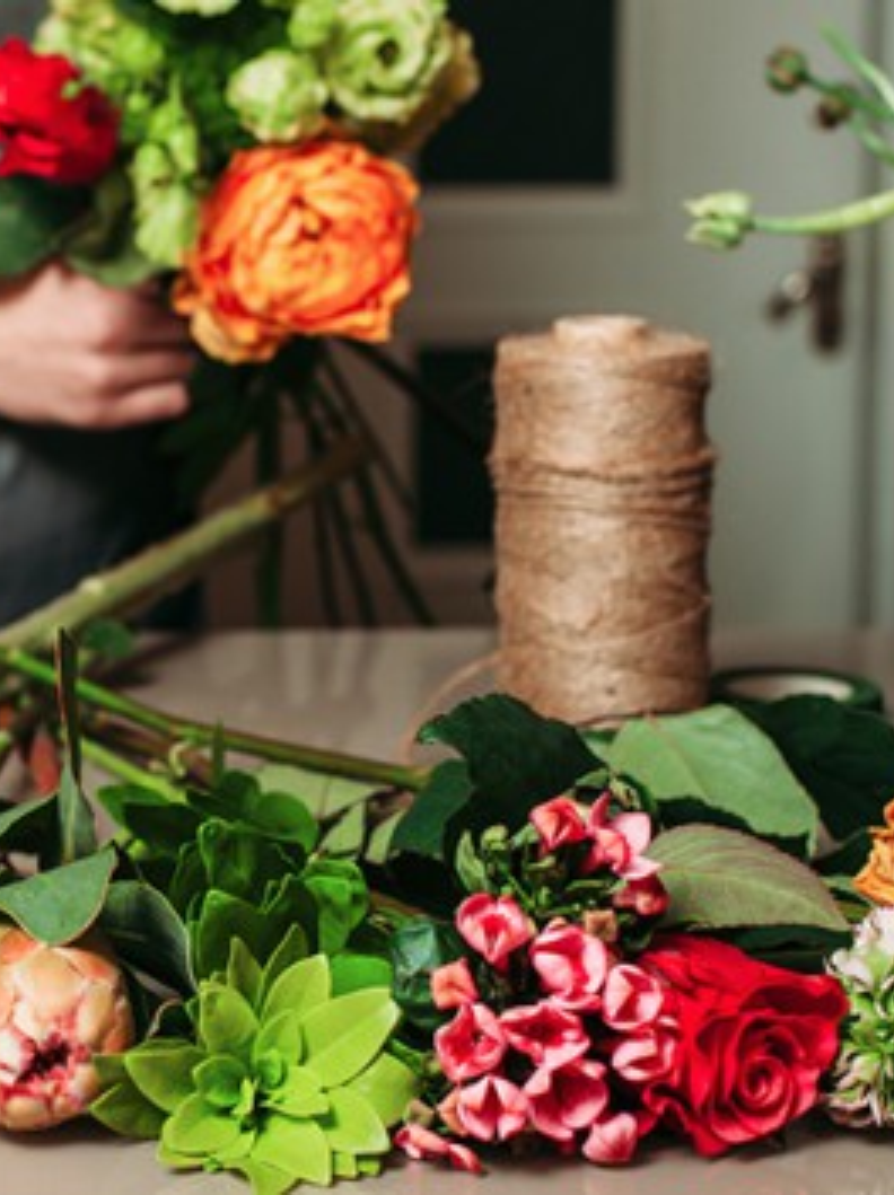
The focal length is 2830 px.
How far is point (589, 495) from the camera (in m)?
0.920
